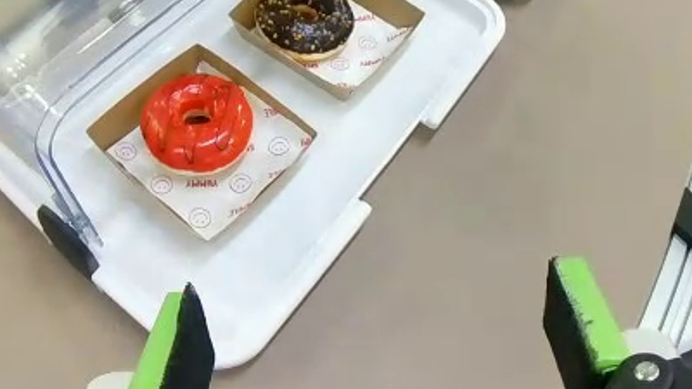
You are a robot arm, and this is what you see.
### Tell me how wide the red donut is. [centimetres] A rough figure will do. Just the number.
9

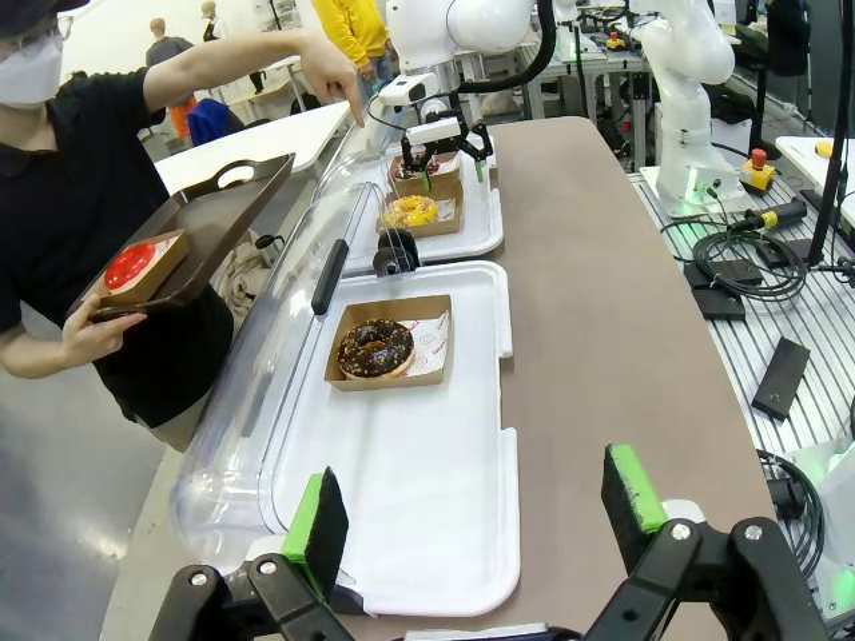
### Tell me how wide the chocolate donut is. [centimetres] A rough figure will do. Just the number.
9

